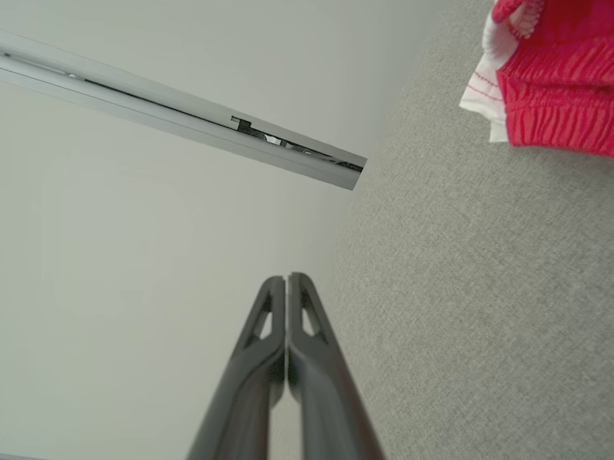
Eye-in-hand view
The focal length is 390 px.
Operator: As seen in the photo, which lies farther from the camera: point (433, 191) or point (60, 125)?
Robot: point (60, 125)
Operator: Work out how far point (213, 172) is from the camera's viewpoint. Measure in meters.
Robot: 0.648 metres
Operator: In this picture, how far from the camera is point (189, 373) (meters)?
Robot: 0.855 metres
